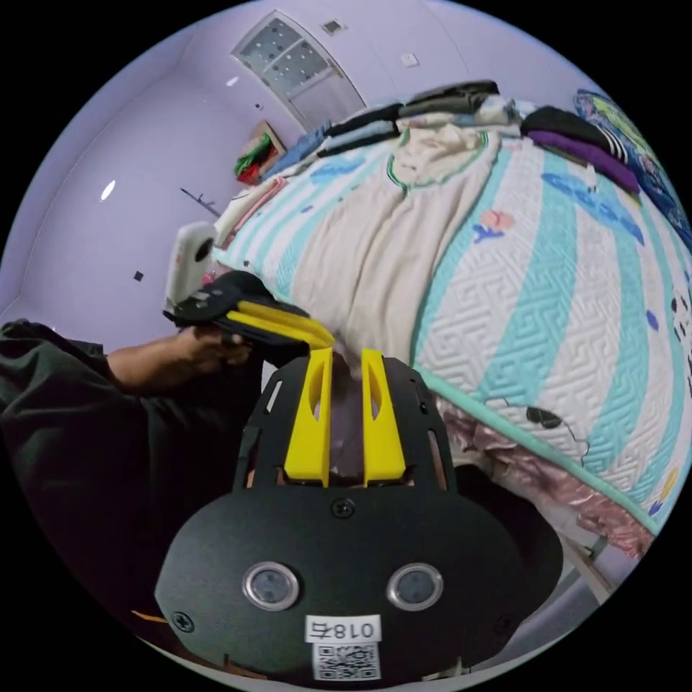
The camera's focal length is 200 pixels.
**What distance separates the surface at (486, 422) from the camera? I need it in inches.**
Approximately 7.6 in.

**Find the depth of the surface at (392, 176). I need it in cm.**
About 33.7 cm.

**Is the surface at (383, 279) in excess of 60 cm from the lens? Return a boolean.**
false

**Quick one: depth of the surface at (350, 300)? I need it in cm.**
I'd say 29.3 cm.

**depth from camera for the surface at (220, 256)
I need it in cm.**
70.0 cm from the camera.

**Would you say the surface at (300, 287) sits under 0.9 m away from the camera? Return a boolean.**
true

